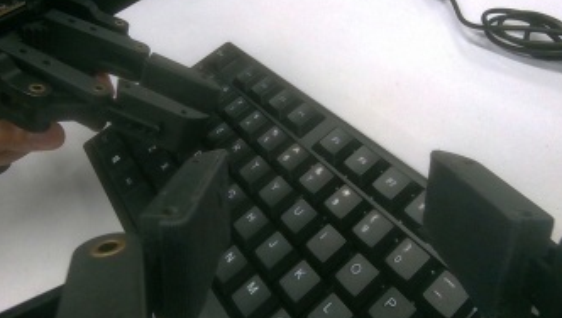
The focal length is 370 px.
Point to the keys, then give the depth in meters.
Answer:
[324, 242], 0.160 meters

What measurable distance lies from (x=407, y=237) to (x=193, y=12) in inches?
11.94

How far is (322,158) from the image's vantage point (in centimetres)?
19.1

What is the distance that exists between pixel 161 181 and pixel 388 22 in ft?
0.654

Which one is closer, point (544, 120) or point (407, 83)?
point (544, 120)

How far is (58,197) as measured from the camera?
25.2 centimetres

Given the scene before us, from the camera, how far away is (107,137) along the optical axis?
0.246m

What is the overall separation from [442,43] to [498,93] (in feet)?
0.189

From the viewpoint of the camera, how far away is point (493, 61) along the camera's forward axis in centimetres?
22.5

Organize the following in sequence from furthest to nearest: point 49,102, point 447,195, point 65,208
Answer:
point 65,208 → point 49,102 → point 447,195

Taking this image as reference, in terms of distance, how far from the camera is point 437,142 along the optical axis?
200 mm

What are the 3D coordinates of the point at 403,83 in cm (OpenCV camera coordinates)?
(7.9, -4.8, 23.3)

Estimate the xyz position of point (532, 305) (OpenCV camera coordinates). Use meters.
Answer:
(0.050, 0.029, 0.072)

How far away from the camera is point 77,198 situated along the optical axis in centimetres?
24.6

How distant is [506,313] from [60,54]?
221 millimetres

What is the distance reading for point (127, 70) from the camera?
0.670 feet

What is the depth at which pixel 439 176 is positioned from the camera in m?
0.093
